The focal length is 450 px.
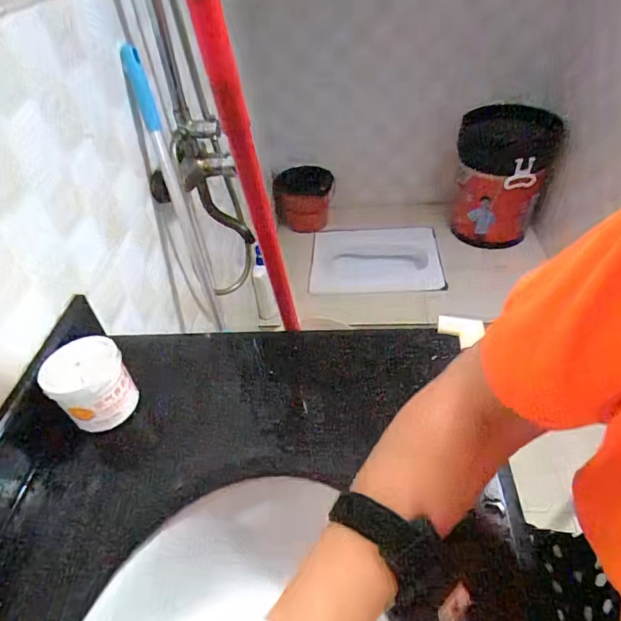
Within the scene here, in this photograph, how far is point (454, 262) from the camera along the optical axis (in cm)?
171.3

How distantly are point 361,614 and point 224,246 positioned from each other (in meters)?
1.245

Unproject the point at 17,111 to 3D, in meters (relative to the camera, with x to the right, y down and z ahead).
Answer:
(-0.314, -0.213, 0.487)

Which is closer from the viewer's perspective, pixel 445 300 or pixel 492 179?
pixel 492 179

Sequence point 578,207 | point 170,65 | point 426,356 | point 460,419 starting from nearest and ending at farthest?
point 460,419, point 426,356, point 170,65, point 578,207

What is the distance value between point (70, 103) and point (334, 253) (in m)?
1.431

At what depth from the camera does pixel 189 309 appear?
0.989 metres

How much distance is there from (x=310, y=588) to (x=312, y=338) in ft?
1.094

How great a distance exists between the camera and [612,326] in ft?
0.679

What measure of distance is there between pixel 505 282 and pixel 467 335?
127.7 centimetres

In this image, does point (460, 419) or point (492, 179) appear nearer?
point (460, 419)

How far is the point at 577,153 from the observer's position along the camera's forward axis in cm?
138.6

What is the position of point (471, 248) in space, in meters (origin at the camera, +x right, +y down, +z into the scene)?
(0.612, -0.236, 1.718)

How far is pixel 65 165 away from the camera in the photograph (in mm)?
574

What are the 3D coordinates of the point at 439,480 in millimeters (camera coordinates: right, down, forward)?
(79, 104, 275)

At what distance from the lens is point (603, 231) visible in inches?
9.10

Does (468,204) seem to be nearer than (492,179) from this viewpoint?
No

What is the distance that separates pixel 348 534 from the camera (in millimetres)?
274

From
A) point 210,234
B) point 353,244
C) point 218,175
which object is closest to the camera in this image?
point 218,175

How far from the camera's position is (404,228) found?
6.214 ft

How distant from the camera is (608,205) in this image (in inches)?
61.33

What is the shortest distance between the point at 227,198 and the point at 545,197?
1187mm
